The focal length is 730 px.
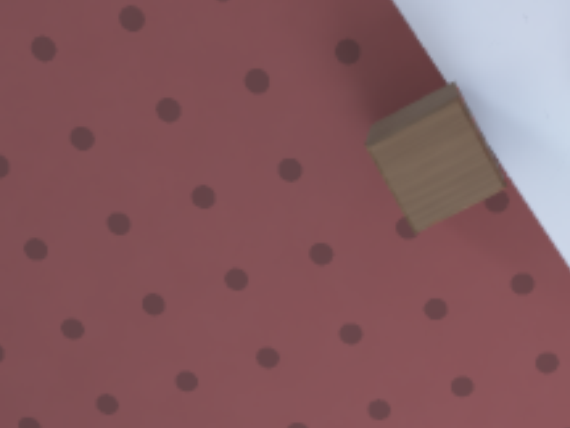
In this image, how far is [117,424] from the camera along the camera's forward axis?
340 mm

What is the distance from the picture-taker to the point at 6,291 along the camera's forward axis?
0.328m

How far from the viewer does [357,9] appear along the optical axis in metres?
0.264

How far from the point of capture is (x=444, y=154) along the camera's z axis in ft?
0.785

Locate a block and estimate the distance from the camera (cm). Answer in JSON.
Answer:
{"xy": [434, 157], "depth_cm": 24.0}
